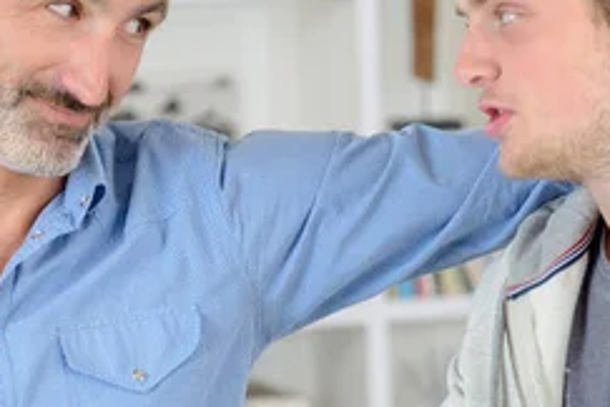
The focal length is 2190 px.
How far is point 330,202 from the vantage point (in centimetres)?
229

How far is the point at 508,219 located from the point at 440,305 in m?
3.38

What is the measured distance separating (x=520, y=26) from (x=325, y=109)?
3942mm

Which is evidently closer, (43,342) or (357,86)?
(43,342)

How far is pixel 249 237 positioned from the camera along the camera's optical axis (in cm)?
227

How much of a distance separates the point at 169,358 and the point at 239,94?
3.71m

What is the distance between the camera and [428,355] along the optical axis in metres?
6.00

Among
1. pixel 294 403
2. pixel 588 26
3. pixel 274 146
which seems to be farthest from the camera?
pixel 294 403

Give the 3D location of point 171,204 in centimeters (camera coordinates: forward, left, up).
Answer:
(227, 14, 0)

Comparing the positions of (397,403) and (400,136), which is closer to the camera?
(400,136)

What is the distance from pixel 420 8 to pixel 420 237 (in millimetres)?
3585

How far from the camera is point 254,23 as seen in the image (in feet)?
19.3

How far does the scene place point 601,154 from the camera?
6.13ft

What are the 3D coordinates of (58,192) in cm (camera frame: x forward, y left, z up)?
(225, 25, 1)

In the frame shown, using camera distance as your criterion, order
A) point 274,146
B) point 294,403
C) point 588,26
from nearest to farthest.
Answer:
point 588,26 → point 274,146 → point 294,403

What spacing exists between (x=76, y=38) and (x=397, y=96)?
392 cm

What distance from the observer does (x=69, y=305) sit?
220 centimetres

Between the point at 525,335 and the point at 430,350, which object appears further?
the point at 430,350

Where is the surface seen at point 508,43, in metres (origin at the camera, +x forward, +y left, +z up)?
(1.88, -0.17, 0.14)

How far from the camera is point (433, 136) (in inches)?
91.4

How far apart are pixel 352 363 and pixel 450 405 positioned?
12.2ft

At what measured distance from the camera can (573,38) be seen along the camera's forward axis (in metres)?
1.87

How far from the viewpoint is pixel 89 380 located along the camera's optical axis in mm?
2172
